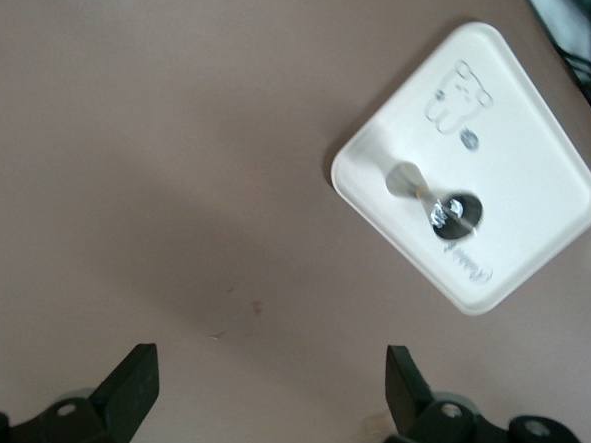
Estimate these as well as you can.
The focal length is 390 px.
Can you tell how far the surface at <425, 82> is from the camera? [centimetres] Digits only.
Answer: 39.2
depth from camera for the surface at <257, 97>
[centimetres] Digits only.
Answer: 37.5
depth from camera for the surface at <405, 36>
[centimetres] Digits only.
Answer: 37.3
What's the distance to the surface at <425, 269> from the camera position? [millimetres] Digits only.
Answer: 483
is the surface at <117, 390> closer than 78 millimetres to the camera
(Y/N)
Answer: N
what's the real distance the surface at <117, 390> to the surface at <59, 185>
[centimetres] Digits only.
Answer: 32.8
